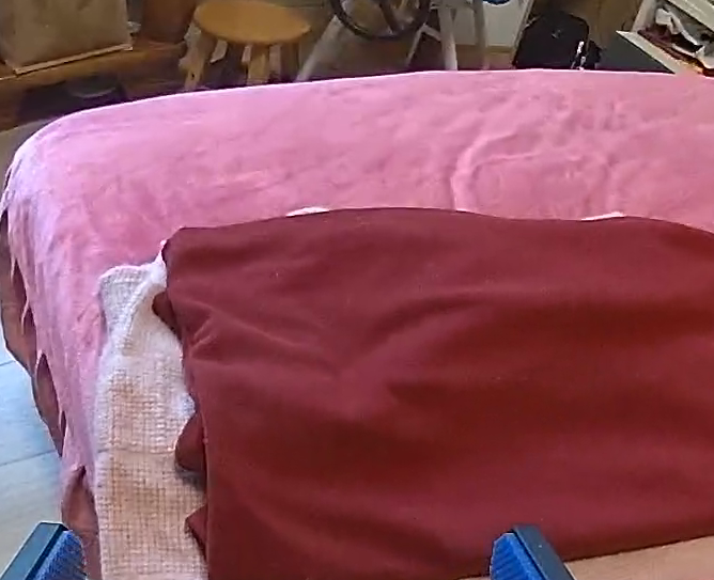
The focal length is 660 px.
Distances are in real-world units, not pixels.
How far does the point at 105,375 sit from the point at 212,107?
11.88 inches

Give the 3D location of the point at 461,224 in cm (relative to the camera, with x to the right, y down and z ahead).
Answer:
(6.3, -4.0, 39.5)

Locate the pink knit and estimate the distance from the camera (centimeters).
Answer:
(159, 488), 27.6 centimeters

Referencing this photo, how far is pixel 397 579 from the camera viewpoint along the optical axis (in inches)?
10.24

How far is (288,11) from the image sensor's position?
53.45 inches

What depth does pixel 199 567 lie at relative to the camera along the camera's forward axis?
25.8 centimetres

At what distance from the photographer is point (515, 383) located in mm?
328

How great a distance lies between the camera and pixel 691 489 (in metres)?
0.31

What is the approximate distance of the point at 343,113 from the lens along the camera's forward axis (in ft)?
1.84

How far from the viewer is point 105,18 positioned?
3.667 ft

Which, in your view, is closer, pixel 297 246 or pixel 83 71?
pixel 297 246

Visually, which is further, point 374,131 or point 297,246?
point 374,131

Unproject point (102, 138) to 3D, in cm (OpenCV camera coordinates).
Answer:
(-19.6, -12.2, 47.7)

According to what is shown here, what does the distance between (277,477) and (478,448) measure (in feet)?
0.32

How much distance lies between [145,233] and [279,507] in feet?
0.71

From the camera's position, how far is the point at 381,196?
1.575 ft

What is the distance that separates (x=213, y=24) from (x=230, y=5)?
121 millimetres

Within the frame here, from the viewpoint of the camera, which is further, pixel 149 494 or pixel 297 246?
pixel 297 246

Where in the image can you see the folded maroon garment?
(491, 379)
